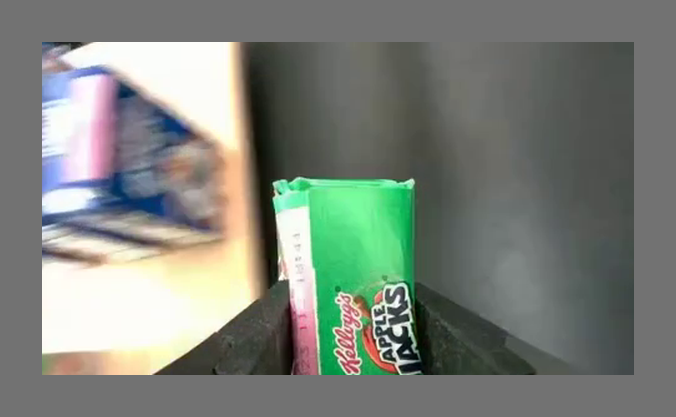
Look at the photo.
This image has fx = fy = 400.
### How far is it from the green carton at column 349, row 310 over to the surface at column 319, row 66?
31.8 centimetres.

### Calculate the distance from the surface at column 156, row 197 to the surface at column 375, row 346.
17.1 centimetres.

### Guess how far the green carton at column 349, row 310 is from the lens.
8.2 centimetres.

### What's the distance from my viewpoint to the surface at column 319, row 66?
36.4 centimetres.

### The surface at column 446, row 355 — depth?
7.8 centimetres.

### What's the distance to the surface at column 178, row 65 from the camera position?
34.1 centimetres.

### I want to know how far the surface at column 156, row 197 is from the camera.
21.1 centimetres.

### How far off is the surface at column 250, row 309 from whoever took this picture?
8.3 centimetres.

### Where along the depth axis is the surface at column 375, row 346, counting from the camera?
8.1 centimetres.

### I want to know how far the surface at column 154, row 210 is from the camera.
20.8 centimetres.

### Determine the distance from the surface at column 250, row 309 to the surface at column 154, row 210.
14.9 centimetres.

